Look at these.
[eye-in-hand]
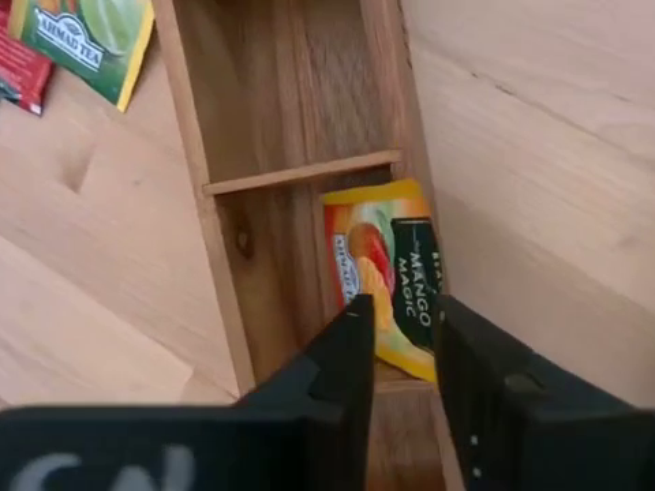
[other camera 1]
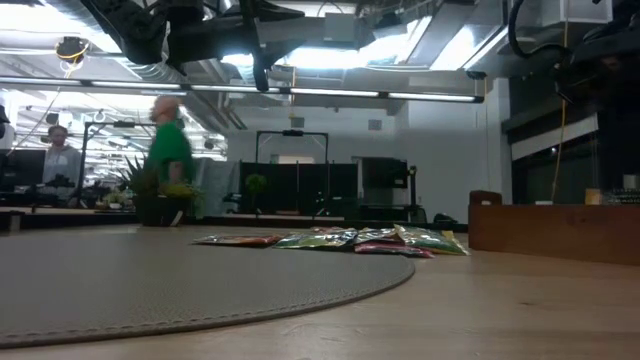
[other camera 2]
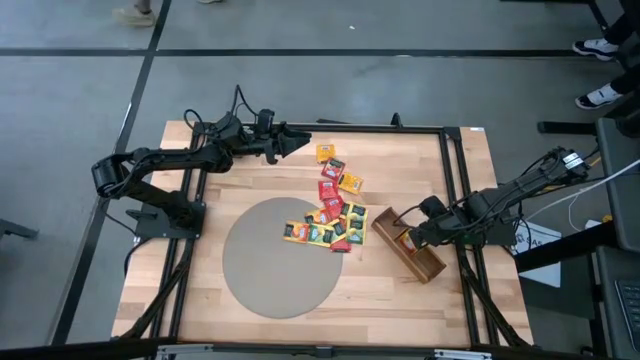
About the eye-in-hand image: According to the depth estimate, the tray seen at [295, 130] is 192 mm from the camera.
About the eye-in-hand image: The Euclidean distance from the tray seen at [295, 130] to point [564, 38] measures 111 mm.
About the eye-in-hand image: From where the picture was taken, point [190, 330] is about 233 mm away.
